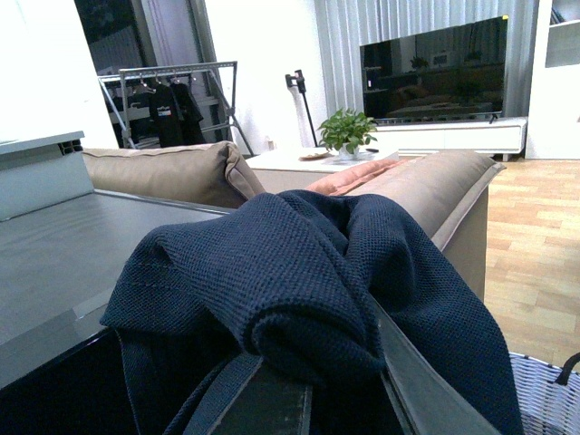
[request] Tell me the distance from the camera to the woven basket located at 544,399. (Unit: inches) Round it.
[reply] 27 inches or so.
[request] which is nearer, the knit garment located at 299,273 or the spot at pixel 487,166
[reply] the knit garment located at 299,273
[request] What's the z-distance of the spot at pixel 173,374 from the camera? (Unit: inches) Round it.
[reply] I'd estimate 4 inches.
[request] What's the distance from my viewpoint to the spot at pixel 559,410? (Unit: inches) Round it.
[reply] I'd say 27 inches.
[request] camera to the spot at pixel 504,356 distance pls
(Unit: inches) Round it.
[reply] That's 4 inches.
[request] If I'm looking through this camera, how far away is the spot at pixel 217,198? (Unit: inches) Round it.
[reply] That's 31 inches.
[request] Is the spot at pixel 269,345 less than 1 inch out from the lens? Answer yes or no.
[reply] no
